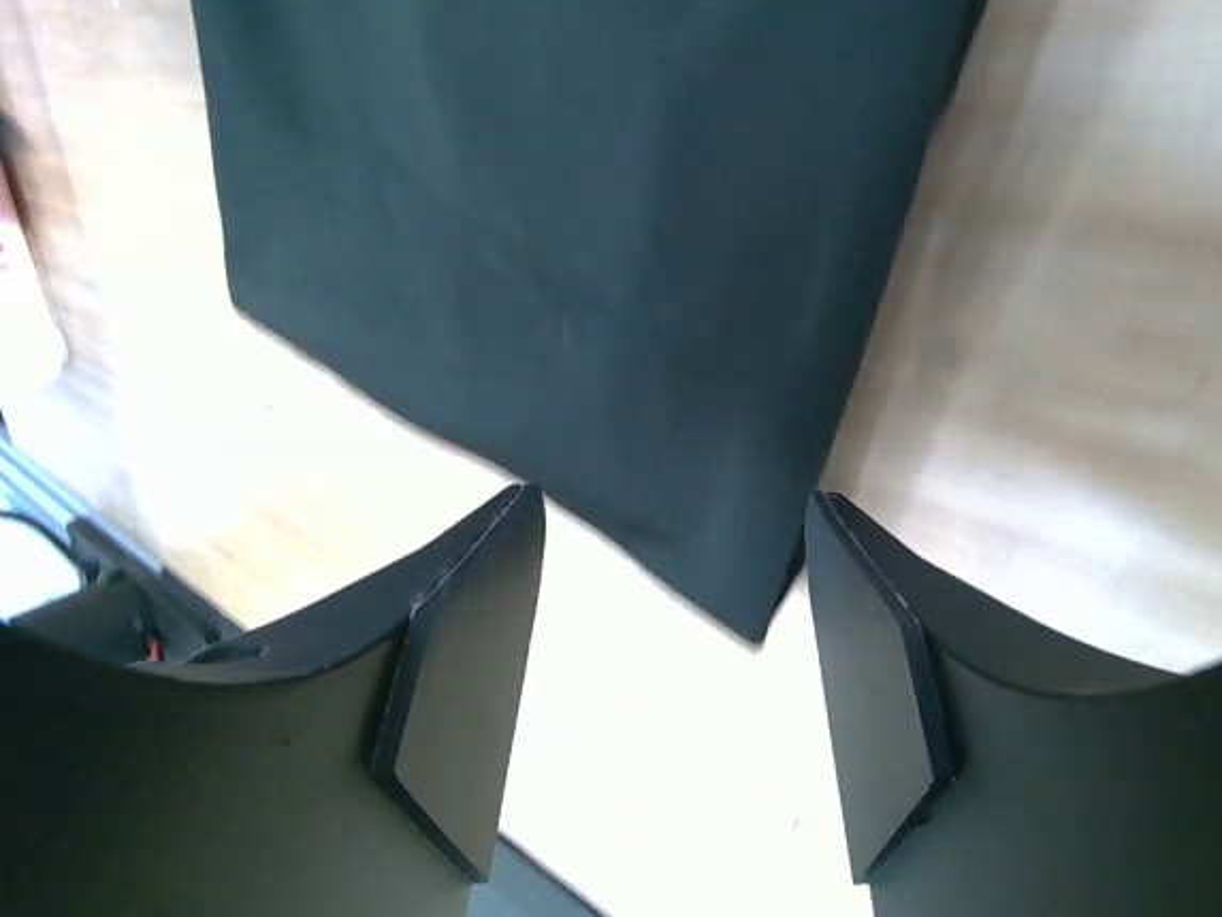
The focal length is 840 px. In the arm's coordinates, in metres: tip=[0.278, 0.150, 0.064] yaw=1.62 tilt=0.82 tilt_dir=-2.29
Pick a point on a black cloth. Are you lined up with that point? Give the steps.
Black cloth: pixel (566, 161)
Where the gripper would land if it went straight down: (762, 453)
Gap right in the picture ≈ -0.049 m
Gap up in the picture ≈ 0.056 m
Picture right, in the arm's axes = (cos(yaw), sin(yaw)) = (cos(1.62), sin(1.62)) = (-0.049, 0.999)
Picture up, in the arm's axes = (-sin(yaw), cos(yaw)) = (-0.999, -0.049)
Move = gap right * picture right + gap up * picture up = -0.049 * (-0.049, 0.999) + 0.056 * (-0.999, -0.049) = (-0.054, -0.052) m
New position = tip + move = (0.278, 0.150) + (-0.054, -0.052) = (0.224, 0.098) m
Length of the move = sqrt((-0.054)^2 + (-0.052)^2) = 0.075 m
Lined up (within 0.02 m)? 0.075 >= 0.02, so no
